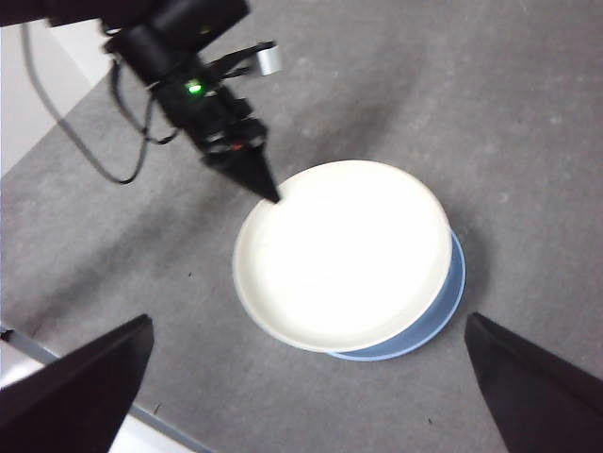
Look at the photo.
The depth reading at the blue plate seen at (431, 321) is 41 cm.
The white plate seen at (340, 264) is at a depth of 39 cm.
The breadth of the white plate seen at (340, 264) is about 19 cm.
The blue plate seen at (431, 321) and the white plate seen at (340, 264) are 11 cm apart.
